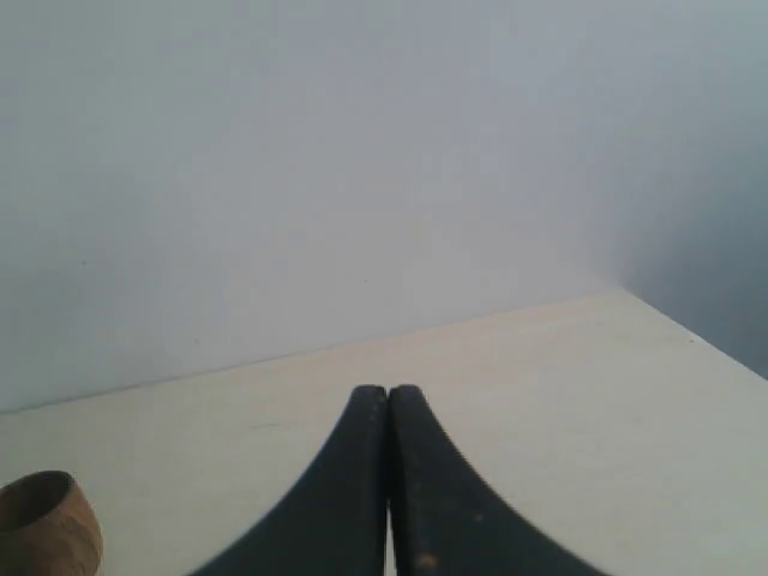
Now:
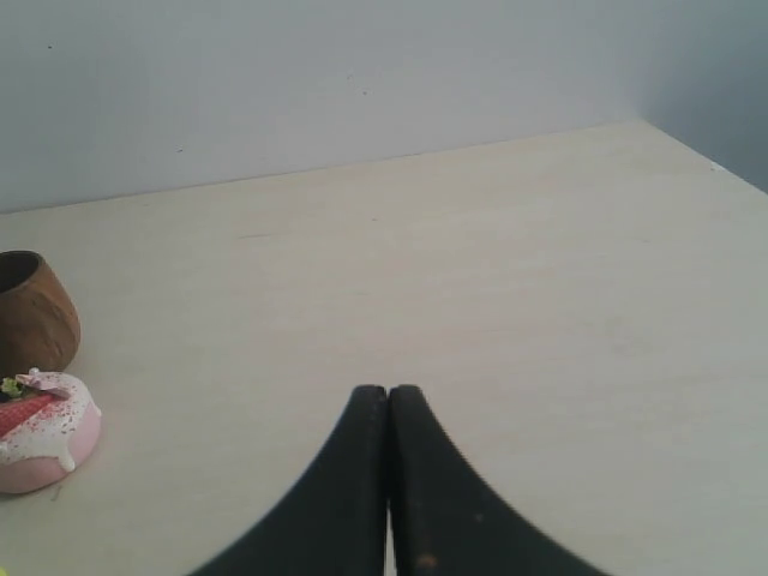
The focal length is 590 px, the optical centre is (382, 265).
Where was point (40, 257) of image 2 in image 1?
[70, 477]
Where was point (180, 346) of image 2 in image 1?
[197, 558]
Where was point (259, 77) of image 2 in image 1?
[271, 273]
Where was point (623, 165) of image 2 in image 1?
[609, 337]
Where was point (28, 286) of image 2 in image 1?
[59, 511]
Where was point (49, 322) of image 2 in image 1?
[77, 545]
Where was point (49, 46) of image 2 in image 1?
[84, 260]
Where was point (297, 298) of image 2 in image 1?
hidden
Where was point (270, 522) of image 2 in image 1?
on the gripper
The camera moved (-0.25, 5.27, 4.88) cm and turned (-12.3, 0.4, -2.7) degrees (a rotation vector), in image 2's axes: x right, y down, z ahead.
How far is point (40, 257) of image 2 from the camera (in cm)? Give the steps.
Match in image 1: (70, 477)
Lens distortion: small
With the camera's turn undone = (70, 477) rotated by (12.3, -0.4, 2.7) degrees = (74, 329)
Parallax in y = 329 - 257 = 72 px
Pixels from centre = 329 - 265 = 64 px
Depth = (focal length * move down - pixels from centre * move ahead) / parallax = (590 * 5.27 - 64 * 4.88) / 72 = (3109.3 - 312.32) / 72 = 2796.98 / 72 = 38.8 cm
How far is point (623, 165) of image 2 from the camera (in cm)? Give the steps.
Match in image 1: (609, 337)
Lens distortion: small
With the camera's turn undone = (609, 337) rotated by (12.3, -0.4, 2.7) degrees = (603, 220)
Parallax in y = 220 - 165 = 55 px
Pixels from centre = 220 - 265 = -45 px
Depth = (focal length * move down - pixels from centre * move ahead) / parallax = (590 * 5.27 - (-45) * 4.88) / 55 = (3109.3 - (-219.6)) / 55 = 3328.9 / 55 = 60.5 cm
